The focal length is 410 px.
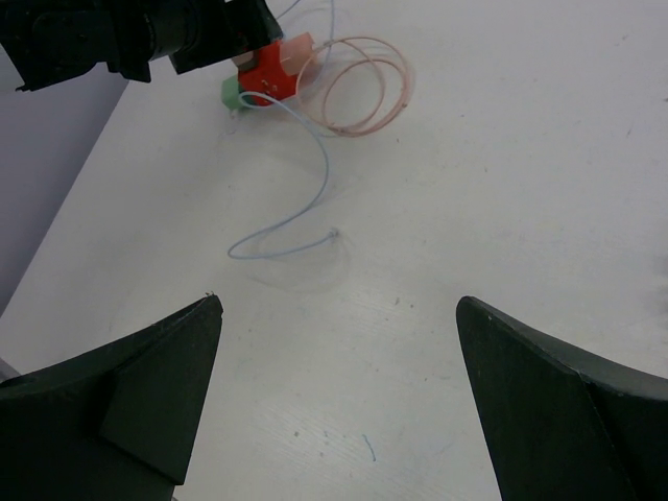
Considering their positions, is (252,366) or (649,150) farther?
(252,366)

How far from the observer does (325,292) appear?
43.3 cm

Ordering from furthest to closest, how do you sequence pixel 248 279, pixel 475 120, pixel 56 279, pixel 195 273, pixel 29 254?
pixel 29 254
pixel 56 279
pixel 195 273
pixel 248 279
pixel 475 120

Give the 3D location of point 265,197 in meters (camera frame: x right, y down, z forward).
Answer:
(-0.096, -0.074, 0.514)

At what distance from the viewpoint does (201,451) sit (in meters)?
0.43

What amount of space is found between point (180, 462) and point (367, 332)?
0.968 ft

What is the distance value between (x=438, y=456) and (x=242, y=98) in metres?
0.49

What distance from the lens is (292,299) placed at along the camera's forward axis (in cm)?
44.7

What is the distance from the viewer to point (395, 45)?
514 millimetres

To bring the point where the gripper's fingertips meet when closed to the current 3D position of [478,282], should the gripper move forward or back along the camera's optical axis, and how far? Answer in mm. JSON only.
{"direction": "forward", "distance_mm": 223}

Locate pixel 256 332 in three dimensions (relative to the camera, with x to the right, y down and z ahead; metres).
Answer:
(-0.095, 0.083, 0.451)

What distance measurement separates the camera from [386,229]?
430 millimetres

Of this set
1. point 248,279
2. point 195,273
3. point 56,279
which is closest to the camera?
point 248,279

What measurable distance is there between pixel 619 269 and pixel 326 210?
28.8 cm

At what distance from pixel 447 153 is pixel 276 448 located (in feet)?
1.13

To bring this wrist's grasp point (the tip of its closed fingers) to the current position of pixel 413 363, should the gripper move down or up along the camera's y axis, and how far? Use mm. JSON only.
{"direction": "down", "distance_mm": 79}

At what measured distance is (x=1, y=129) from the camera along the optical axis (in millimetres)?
639

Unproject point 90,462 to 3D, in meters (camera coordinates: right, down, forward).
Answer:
(-0.046, 0.037, 0.073)

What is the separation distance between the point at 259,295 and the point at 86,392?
0.40 m

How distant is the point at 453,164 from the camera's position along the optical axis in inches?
16.69

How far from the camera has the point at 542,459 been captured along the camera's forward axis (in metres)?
0.09

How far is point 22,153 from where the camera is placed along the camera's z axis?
0.67 m

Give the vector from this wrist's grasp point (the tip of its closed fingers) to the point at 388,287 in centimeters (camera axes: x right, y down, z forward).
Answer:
(4.7, 1.2, 25.7)

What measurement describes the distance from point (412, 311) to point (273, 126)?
32.1 cm

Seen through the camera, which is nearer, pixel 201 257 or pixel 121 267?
pixel 201 257

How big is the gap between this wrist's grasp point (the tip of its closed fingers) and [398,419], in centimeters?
25.0

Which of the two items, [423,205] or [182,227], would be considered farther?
[182,227]
